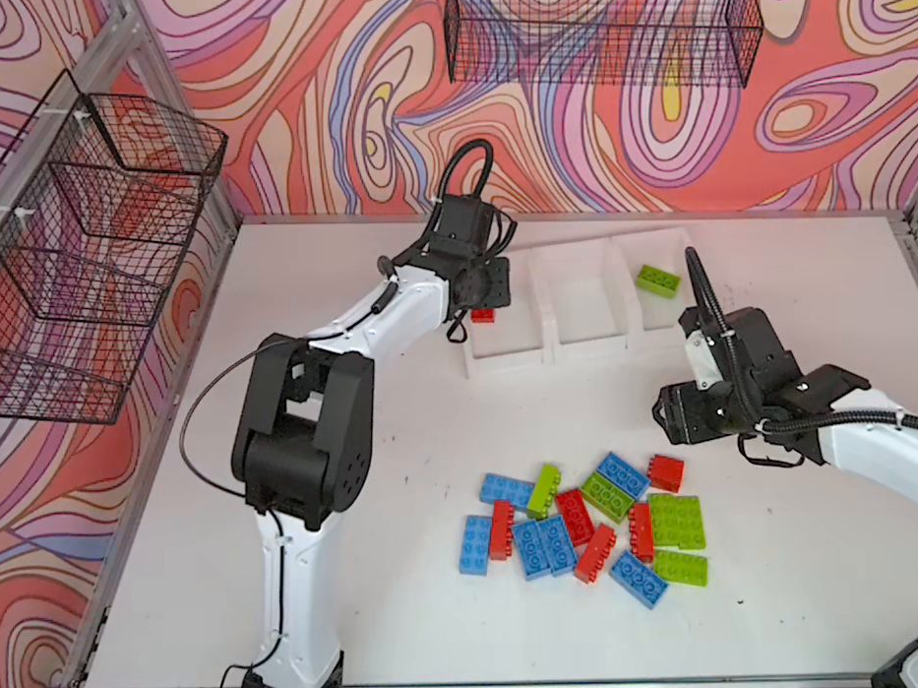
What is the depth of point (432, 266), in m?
0.74
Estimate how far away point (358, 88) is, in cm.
109.2
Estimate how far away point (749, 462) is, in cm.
75.0
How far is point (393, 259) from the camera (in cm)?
74.8
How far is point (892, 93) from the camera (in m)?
1.11
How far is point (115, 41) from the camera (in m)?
0.91
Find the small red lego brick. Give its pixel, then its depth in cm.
(663, 471), 92.8 cm
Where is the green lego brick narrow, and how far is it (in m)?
(549, 475), 0.910 m
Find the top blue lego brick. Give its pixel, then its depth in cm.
(628, 478), 91.8 cm
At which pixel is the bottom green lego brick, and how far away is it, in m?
(674, 568), 0.852 m
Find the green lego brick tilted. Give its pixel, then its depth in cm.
(616, 502), 89.5 cm
